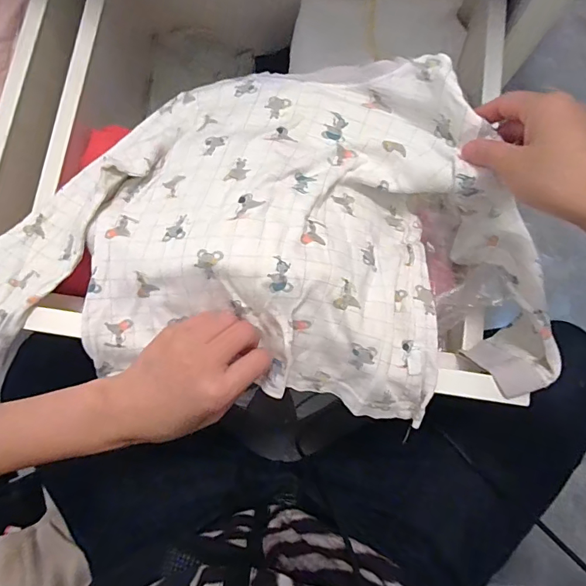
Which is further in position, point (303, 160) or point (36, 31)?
point (36, 31)

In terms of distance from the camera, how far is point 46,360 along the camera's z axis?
1.943 feet

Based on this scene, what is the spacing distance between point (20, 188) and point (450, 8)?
53.1 centimetres

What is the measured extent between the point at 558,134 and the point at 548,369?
0.176m

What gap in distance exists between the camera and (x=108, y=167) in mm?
352

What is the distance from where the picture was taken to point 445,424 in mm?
473

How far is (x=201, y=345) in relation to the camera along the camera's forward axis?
0.294 metres

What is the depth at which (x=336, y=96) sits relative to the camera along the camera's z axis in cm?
38.8

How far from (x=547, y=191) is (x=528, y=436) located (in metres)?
0.307

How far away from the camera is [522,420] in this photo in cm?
47.3

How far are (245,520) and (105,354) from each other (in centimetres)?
21.3

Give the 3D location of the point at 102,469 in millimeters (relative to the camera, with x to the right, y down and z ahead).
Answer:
(-223, 205, 492)

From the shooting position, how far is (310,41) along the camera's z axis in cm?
55.3

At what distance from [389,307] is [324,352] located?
60 mm

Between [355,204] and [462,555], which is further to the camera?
[462,555]

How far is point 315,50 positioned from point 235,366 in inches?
17.77

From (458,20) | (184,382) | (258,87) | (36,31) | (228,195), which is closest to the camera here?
(184,382)

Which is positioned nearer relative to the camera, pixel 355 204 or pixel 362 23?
pixel 355 204

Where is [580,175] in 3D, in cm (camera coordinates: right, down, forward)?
(16.9, -7.0, 26.8)

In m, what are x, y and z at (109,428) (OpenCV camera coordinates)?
(-0.124, 0.091, 0.285)

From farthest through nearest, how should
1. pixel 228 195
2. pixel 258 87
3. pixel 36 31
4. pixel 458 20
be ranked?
pixel 458 20
pixel 36 31
pixel 258 87
pixel 228 195

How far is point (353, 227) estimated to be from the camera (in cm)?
35.0

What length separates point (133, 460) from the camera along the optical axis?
483mm
